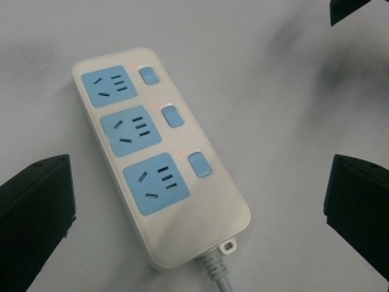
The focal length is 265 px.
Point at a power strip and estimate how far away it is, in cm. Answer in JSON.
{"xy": [160, 158], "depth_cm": 17.7}
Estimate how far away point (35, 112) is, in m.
0.213
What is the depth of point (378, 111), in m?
0.276
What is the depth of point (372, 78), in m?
0.299
